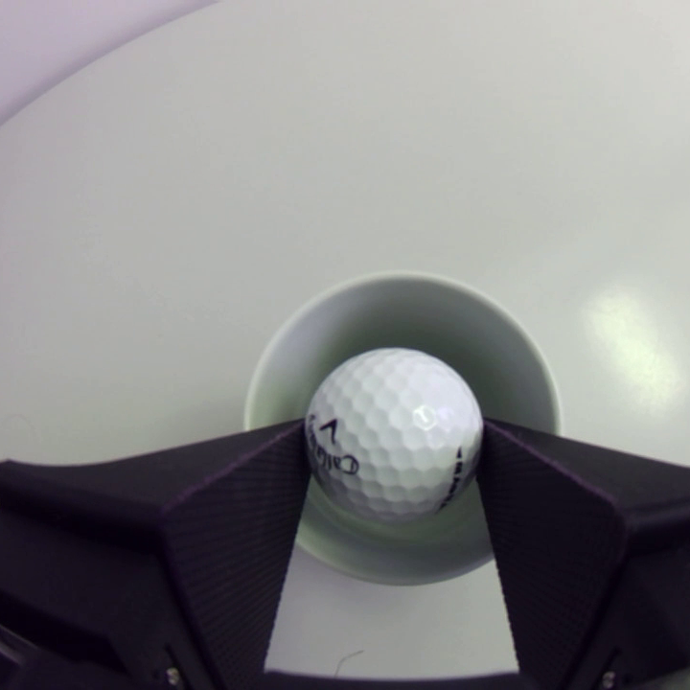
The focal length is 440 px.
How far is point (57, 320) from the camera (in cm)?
22.2
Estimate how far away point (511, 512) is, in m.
0.095
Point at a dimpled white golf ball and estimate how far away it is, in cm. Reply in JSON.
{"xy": [394, 415], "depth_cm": 10.9}
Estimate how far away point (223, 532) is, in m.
0.069
